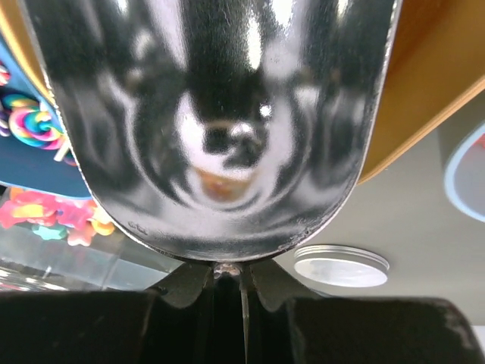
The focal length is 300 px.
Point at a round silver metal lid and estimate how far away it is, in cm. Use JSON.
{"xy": [341, 265], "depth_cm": 27.1}
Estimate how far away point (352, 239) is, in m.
0.242
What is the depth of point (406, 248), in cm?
23.5
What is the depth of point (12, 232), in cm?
19.6
